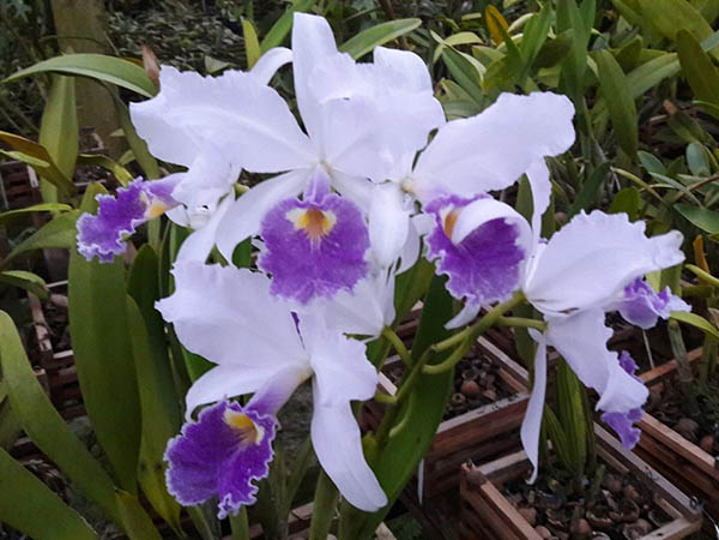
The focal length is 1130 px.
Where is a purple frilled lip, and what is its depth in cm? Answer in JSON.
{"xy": [314, 244], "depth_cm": 67.3}
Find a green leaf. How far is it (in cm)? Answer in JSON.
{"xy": [104, 358], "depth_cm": 82.7}
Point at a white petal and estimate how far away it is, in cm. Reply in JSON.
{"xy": [224, 121], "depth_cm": 67.2}
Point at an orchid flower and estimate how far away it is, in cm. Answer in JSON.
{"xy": [584, 306], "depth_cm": 65.5}
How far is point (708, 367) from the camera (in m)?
1.182
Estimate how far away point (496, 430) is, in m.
1.127
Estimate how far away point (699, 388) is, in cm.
117.8
